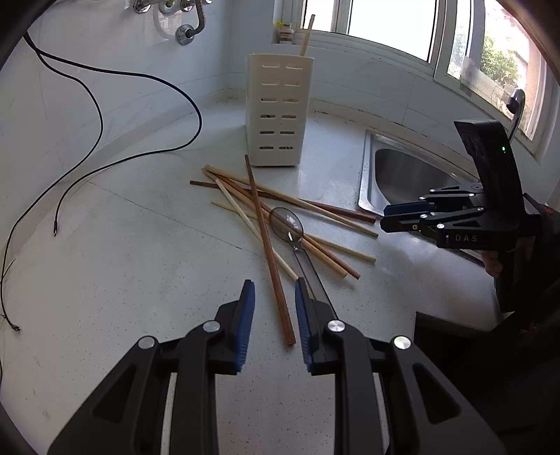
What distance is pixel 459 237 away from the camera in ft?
0.43

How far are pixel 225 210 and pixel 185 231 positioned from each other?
5.3 centimetres

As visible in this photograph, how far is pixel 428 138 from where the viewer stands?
1.597 feet

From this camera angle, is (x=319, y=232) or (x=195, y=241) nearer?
(x=195, y=241)

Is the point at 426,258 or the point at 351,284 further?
the point at 426,258

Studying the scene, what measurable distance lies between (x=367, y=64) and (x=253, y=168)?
49.5cm

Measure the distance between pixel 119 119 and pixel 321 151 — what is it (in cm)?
43.2

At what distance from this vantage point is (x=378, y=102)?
19.35 inches

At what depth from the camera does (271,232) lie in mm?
226

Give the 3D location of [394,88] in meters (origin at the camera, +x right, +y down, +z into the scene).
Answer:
(0.337, -0.421, 0.440)

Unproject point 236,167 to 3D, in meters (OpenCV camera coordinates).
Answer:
(-0.061, -0.101, 0.309)

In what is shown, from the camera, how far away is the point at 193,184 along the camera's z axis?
0.28 m

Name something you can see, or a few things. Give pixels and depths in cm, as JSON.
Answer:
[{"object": "countertop", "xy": [123, 263], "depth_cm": 18.3}]

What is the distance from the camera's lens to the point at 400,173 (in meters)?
0.50

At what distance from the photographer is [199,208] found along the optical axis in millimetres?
244

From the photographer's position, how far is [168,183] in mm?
275

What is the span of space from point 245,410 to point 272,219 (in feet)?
0.58
